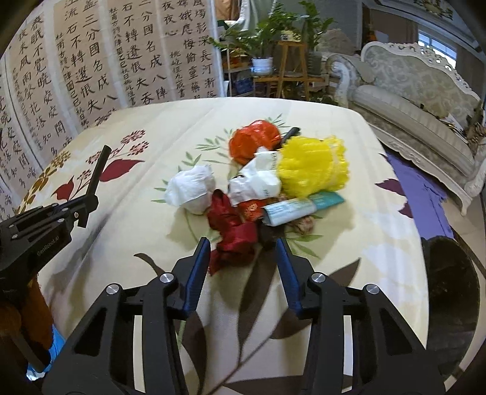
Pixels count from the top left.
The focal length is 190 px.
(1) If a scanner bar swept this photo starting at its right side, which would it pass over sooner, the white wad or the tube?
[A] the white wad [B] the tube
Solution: B
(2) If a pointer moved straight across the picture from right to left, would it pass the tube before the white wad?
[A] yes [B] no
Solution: A
